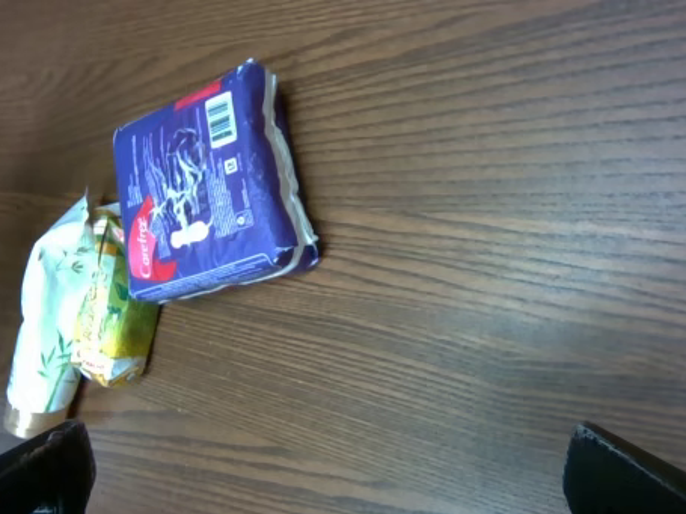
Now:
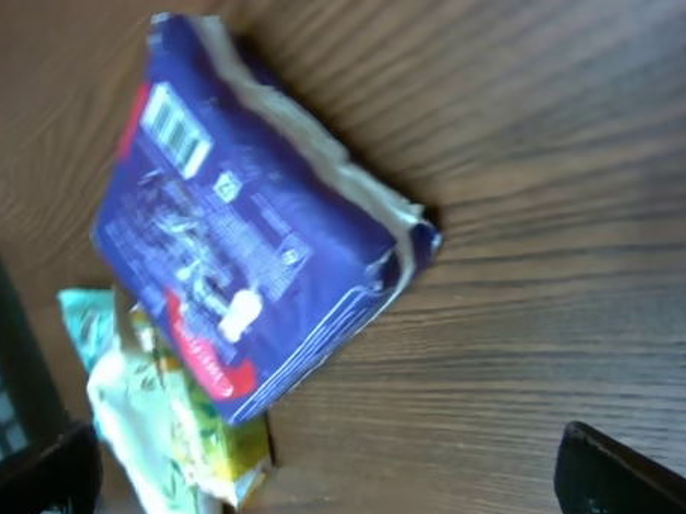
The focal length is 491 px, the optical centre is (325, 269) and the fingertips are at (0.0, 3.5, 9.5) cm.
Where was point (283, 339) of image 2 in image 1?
[206, 261]
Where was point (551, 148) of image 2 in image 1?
[422, 216]
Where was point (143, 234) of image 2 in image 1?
[162, 157]
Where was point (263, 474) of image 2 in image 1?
[135, 370]
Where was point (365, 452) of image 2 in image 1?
[229, 376]
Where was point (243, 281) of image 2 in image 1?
[206, 217]
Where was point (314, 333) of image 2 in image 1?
[225, 266]
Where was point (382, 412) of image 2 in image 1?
[257, 347]
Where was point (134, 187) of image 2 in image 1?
[174, 129]
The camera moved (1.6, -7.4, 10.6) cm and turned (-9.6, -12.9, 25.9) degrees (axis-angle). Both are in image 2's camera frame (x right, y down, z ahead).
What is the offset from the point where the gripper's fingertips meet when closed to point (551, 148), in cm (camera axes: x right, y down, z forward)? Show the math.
Match in image 1: (422, 216)
Lens distortion: small
Without the rotation = (422, 216) rotated by (9.6, 12.9, -25.9) degrees = (490, 58)
Shift in y = 58 - 148 = -90 px
Pixels from centre = 58 - 269 = -211 px
Depth = (focal length * move down - pixels from centre * move ahead) / shift = (491 * (-7.4) - (-211) * 10.6) / (-90) = (-3633.4 - (-2236.6)) / (-90) = -1396.8 / (-90) = 15.5 cm
Right of the camera = (x - centre x) * depth / focal length = (551 - 325) * 15.5 / 491 = 7.1 cm
Down from the camera = (y - centre y) * depth / focal length = (148 - 269) * 15.5 / 491 = -3.8 cm
Offset = (right, down, depth) - fingertips = (7.1, -3.8, 15.5) - (0.0, 3.5, 9.5) = (7.1, -7.3, 6.0) cm
Between the fingers? no
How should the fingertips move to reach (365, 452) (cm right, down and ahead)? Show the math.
Match in image 1: (229, 376)
Lens distortion: small
Without the rotation = (229, 376) rotated by (9.6, 12.9, -25.9) degrees = (375, 300)
Shift in y = 300 - 452 = -152 px
Pixels from centre = 300 - 269 = 31 px
Depth = (focal length * move down - pixels from centre * move ahead) / shift = (491 * (-7.4) - 31 * 10.6) / (-152) = (-3633.4 - 328.6) / (-152) = -3962 / (-152) = 26.1 cm
Right of the camera = (x - centre x) * depth / focal length = (365 - 325) * 26.1 / 491 = 2.1 cm
Down from the camera = (y - centre y) * depth / focal length = (452 - 269) * 26.1 / 491 = 9.7 cm
Offset = (right, down, depth) - fingertips = (2.1, 9.7, 26.1) - (0.0, 3.5, 9.5) = (2.1, 6.2, 16.6) cm
Between the fingers? no
